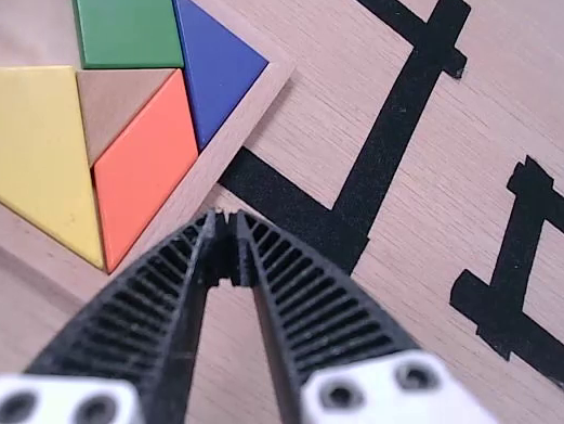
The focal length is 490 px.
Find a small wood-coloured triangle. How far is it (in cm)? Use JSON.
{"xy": [120, 103], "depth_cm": 17.0}
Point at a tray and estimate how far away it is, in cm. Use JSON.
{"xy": [251, 115], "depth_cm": 18.9}
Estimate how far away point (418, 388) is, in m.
0.076
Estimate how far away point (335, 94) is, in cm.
21.7
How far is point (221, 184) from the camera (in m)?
0.183
